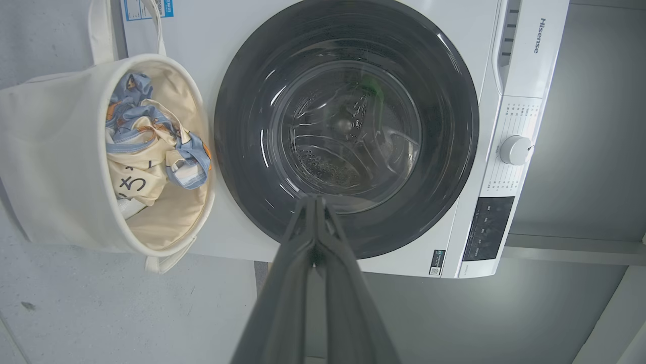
Input: Can you tell whether the round white dial is broader than 4.1 inches? (yes/no)
Output: no
Input: Depth reading at the sticker at (x=438, y=254)? In inches, please. Number only.
Output: 20.9
Input: What's the distance to the round white dial from the camera position? In inches, please. Number only.
Output: 17.1
